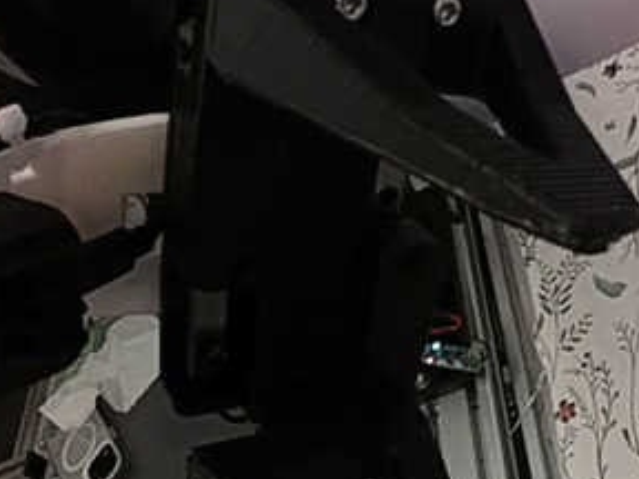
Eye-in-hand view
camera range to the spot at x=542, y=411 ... 44.5 centimeters
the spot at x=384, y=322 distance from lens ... 19.2 centimeters
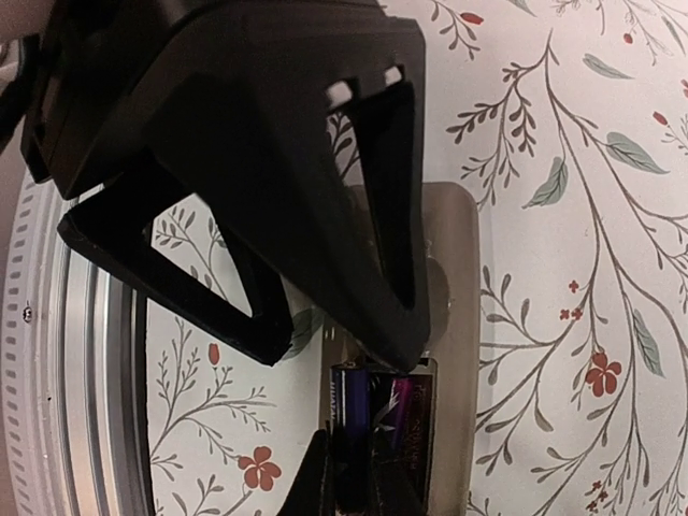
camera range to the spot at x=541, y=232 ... 11.9 centimeters
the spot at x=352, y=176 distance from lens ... 13.9 centimeters
